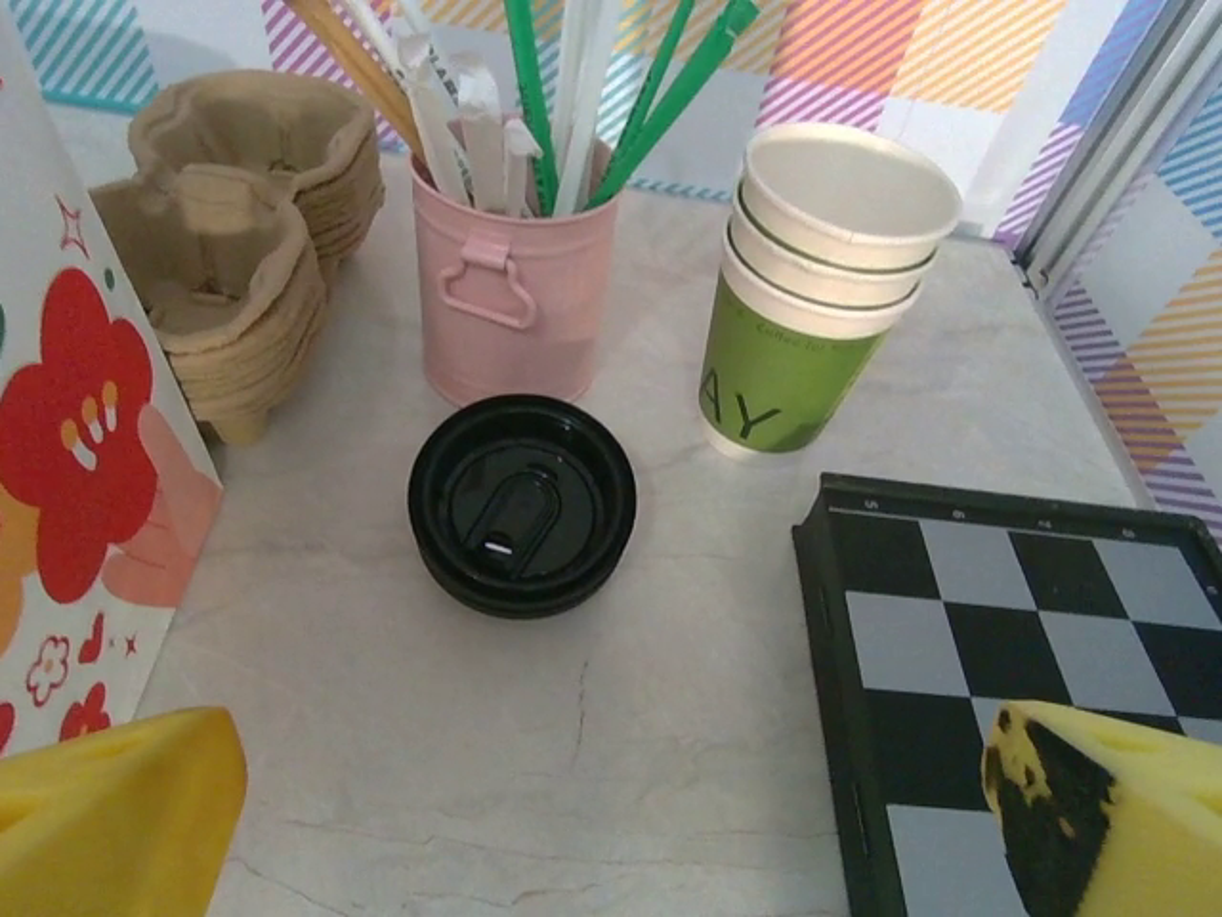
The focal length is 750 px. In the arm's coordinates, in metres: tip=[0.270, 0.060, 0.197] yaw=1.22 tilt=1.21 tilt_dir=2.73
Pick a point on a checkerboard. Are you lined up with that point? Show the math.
Checkerboard: pixel (1012, 650)
Spot straight below the gripper: below the image
Error right in the image ≈ 0.175 m
Error up in the image ≈ 0.103 m
Image right, in the arm's axes = (cos(yaw), sin(yaw)) = (cos(1.22), sin(1.22)) = (0.344, 0.939)
Image up, in the arm's axes = (-sin(yaw), cos(yaw)) = (-0.939, 0.344)
Move = error right × image right + error up × image up = 0.175 × (0.344, 0.939) + 0.103 × (-0.939, 0.344) = (-0.037, 0.200) m
Goal = tip + move = (0.270, 0.060) + (-0.037, 0.200) = (0.233, 0.260) m
Length of the move = √((-0.037)² + 0.200²) = 0.203 m
Lined up (within 0.02 m)? 0.203 ≥ 0.02, so no
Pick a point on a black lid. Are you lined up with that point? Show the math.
Black lid: pixel (520, 505)
Spot straight below the gripper: below the image
Error right in the image ≈ -0.015 m
Error up in the image ≈ 0.164 m
Image right, in the arm's axes = (cos(yaw), sin(yaw)) = (cos(1.22), sin(1.22)) = (0.344, 0.939)
Image up, in the arm's axes = (-sin(yaw), cos(yaw)) = (-0.939, 0.344)
Move = error right × image right + error up × image up = -0.015 × (0.344, 0.939) + 0.164 × (-0.939, 0.344) = (-0.159, 0.042) m
Goal = tip + move = (0.270, 0.060) + (-0.159, 0.042) = (0.111, 0.102) m
Length of the move = √((-0.159)² + 0.042²) = 0.164 m
Lined up (within 0.02 m)? 0.164 ≥ 0.02, so no
